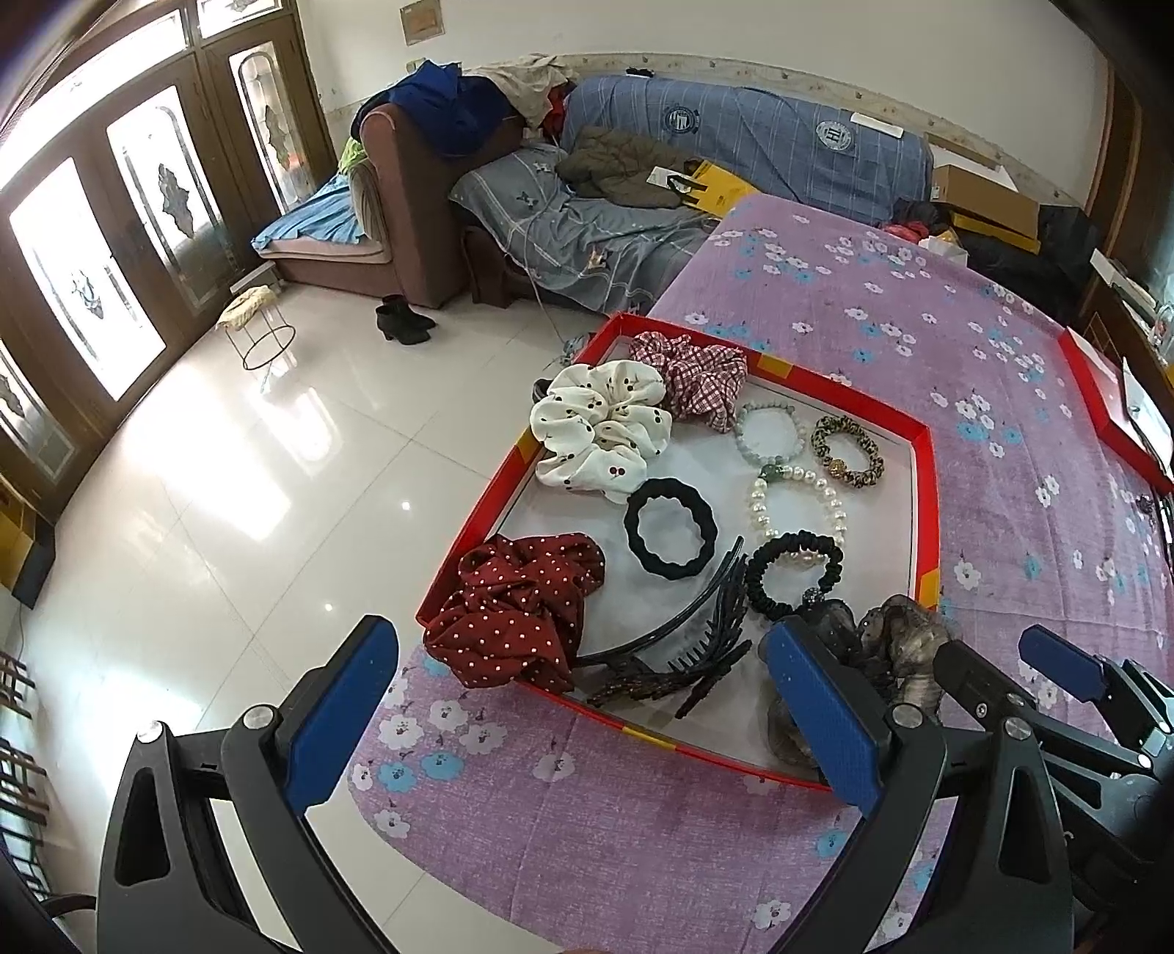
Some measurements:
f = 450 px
> Tell me if the dark red scrunchie located at [511, 621] would slide into a 0.09 metres opening without touching the sides. True or false?
True.
> Width of the white scrunchie located at [596, 419] please. Answer in metres.
0.086 metres.
> Compute the depth of the purple flowered cloth located at [588, 836] in camera coordinates. Answer in metres.
0.171 metres.
> Let me check the distance from the purple flowered cloth located at [588, 836] to the white scrunchie located at [596, 419]. Answer in metres.
0.228 metres.
